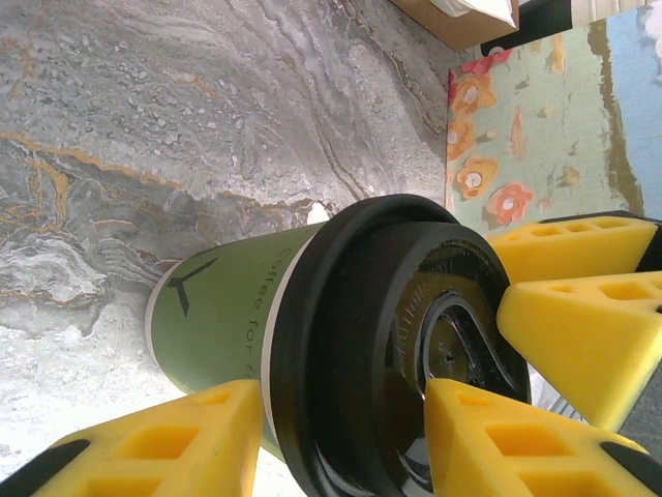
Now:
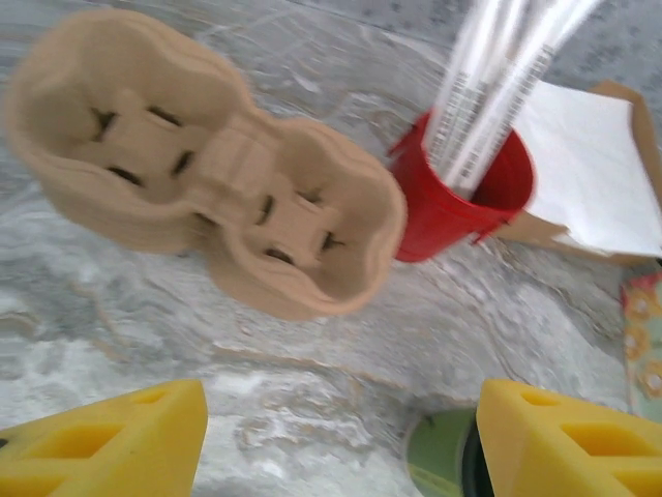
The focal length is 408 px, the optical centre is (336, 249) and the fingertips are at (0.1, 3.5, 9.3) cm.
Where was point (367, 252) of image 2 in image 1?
out of view
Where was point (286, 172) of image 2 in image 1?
out of view
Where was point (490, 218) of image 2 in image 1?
out of view
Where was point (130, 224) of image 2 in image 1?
out of view
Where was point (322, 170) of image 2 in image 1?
out of view
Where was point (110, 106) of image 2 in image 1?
out of view
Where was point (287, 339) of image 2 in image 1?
out of view
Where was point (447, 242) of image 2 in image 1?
out of view
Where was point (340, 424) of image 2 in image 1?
[21, 259]
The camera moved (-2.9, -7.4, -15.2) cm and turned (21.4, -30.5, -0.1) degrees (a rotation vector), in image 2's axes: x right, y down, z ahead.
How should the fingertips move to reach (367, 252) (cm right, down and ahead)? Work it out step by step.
Same point in image 1: out of view, so can't triangulate
Depth ≈ 25.1 cm
Right of the camera = (x - centre x) · depth / focal length = (367 - 336) · 25.1 / 408 = 1.9 cm
Down from the camera = (y - centre y) · depth / focal length = (252 - 249) · 25.1 / 408 = 0.2 cm
From the fingertips = (right, down, depth) - fingertips = (1.9, 0.2, 25.1) - (0.1, 3.5, 9.3) = (1.8, -3.3, 15.8) cm
Would closing now pinch that exact spot? no
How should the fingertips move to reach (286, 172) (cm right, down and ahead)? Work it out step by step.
Same point in image 1: out of view, so can't triangulate
Depth ≈ 26.3 cm
Right of the camera = (x - centre x) · depth / focal length = (286 - 336) · 26.3 / 408 = -3.2 cm
Down from the camera = (y - centre y) · depth / focal length = (172 - 249) · 26.3 / 408 = -5.0 cm
From the fingertips = (right, down, depth) - fingertips = (-3.2, -5.0, 26.3) - (0.1, 3.5, 9.3) = (-3.3, -8.5, 17.0) cm
Would closing now pinch that exact spot? no
